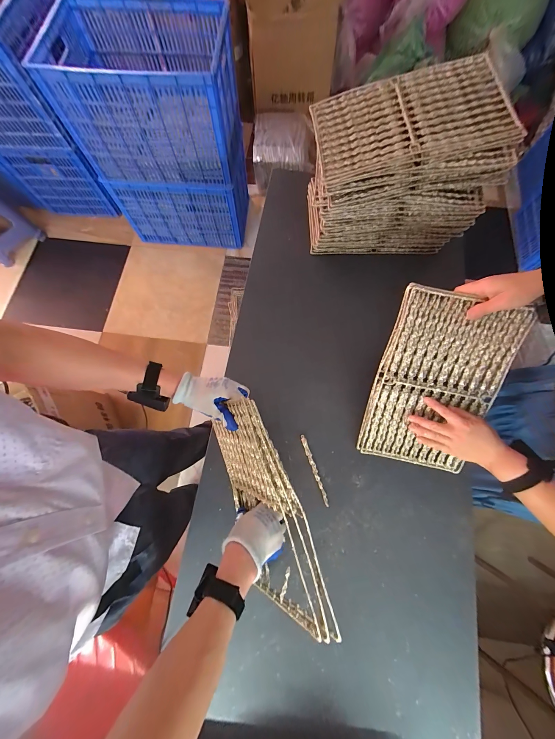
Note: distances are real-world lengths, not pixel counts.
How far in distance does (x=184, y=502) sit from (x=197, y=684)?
0.927 metres

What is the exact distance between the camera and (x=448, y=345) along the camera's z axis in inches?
19.22

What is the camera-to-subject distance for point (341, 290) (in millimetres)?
1088

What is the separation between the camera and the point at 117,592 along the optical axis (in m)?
0.405

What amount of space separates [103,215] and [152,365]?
5.743 ft

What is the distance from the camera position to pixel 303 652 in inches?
19.32

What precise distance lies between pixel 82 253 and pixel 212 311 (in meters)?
0.948

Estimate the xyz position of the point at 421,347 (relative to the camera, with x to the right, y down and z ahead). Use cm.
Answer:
(27.6, -4.3, 49.5)

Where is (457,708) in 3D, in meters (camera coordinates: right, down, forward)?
(0.313, 0.591, 0.449)

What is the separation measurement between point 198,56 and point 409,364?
1.574 metres

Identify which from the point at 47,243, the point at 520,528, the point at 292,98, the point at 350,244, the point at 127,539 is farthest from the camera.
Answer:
the point at 292,98

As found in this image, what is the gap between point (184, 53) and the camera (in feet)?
3.537

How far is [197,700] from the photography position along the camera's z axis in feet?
0.894

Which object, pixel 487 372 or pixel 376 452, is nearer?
pixel 487 372

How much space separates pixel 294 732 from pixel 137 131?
1790mm

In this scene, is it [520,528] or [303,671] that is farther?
[520,528]

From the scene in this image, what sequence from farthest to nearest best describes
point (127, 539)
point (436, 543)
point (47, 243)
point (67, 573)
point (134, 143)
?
point (47, 243), point (134, 143), point (436, 543), point (127, 539), point (67, 573)

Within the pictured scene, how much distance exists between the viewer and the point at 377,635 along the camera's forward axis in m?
0.498

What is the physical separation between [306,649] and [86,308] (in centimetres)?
178.1

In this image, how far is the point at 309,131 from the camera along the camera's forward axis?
1.643m

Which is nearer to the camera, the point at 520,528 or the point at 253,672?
the point at 253,672

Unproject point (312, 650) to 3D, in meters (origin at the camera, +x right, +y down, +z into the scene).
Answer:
(0.067, 0.537, 0.491)

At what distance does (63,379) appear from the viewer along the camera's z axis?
0.368 meters
